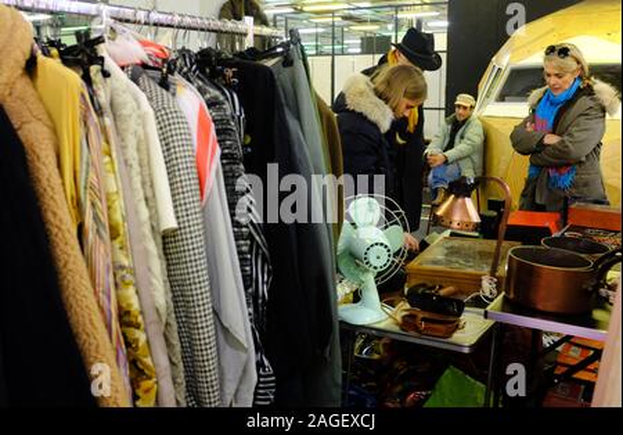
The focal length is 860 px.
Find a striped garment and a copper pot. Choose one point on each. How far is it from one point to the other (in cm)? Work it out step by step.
Striped garment: pixel (248, 227), depth ≈ 224.5 cm
Copper pot: pixel (555, 279), depth ≈ 255.5 cm
Gap across the image ≈ 90.0 cm
Depth gap = 255.5 - 224.5 = 31.0 cm
Distance = √(gap across the image² + depth gap²) = √(90.0² + 31.0²) = 95.2 cm
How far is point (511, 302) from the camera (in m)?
2.688
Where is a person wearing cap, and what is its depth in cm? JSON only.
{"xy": [410, 125], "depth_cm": 405.6}
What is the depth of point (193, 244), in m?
2.086
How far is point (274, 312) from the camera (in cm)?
232.4
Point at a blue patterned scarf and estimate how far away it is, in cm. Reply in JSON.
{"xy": [547, 126], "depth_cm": 391.3}
